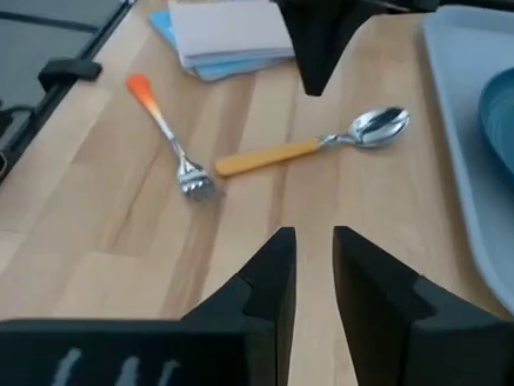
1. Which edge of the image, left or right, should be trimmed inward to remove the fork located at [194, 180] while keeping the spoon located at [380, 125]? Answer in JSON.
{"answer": "left"}
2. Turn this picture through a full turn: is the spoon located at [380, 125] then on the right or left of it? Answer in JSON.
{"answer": "right"}
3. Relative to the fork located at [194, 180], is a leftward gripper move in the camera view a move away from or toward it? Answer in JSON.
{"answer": "toward"}
